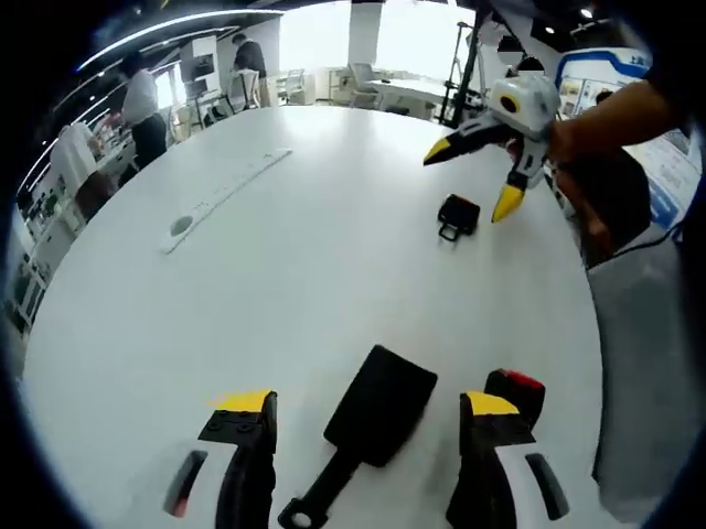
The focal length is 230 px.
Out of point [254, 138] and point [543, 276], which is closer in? point [543, 276]
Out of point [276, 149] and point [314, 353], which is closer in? point [314, 353]
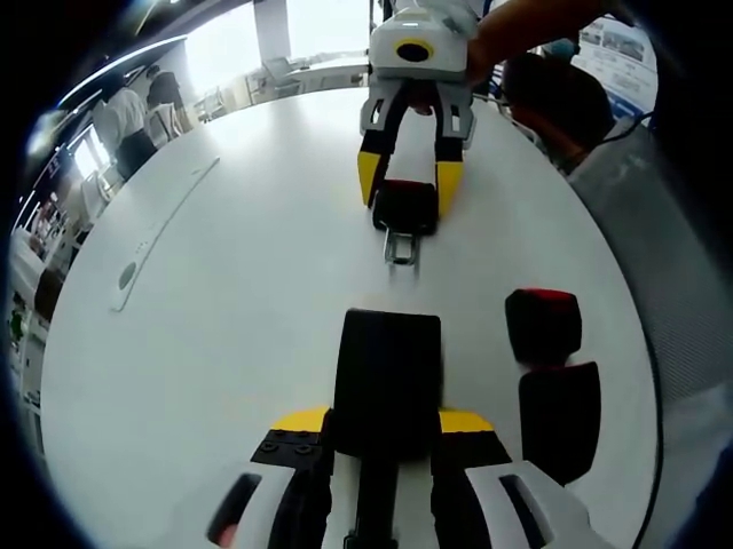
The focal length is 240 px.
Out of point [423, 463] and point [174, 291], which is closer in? point [423, 463]
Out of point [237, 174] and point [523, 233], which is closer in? point [523, 233]
